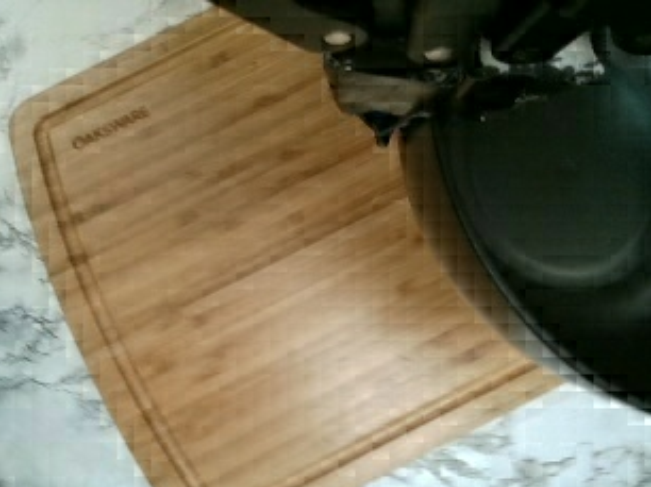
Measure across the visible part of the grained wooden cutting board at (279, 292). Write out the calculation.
Real size ≈ 29.2 cm
Opposite edges: (149, 41), (374, 475)
Size in pixels = √((374 - 149)² + (475 - 41)²) = 489 px
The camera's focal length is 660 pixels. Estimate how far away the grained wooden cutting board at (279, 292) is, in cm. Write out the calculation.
Distance = focal length · real size / size in pixels = 660 · 29.2 / 489 = 39.4 cm
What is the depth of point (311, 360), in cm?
38.1
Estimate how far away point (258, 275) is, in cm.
38.7
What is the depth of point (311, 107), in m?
0.396
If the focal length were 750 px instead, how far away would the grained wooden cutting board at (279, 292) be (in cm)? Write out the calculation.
Distance = focal length · real size / size in pixels = 750 · 29.2 / 489 = 44.8 cm
